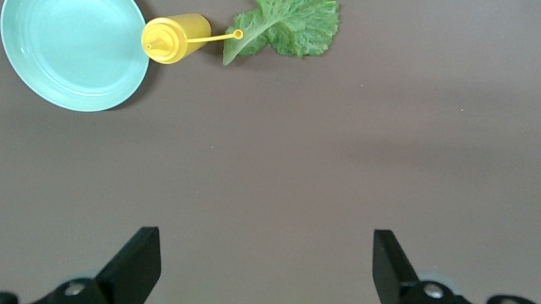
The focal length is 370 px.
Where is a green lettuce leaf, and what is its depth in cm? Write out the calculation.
Pixel: (294, 19)
Edge pixels: (234, 21), (337, 11)
Apparent size = sqrt((337 - 234)**2 + (21 - 11)**2) = 103 px
Physical size ~ 13.9 cm
Depth = focal length * physical size / apparent size = 370 * 13.9 / 103 = 49.9 cm
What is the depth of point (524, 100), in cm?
53.4
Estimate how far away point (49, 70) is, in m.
0.518
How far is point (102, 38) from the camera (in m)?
0.507
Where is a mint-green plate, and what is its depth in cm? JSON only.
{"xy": [72, 25], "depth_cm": 50.2}
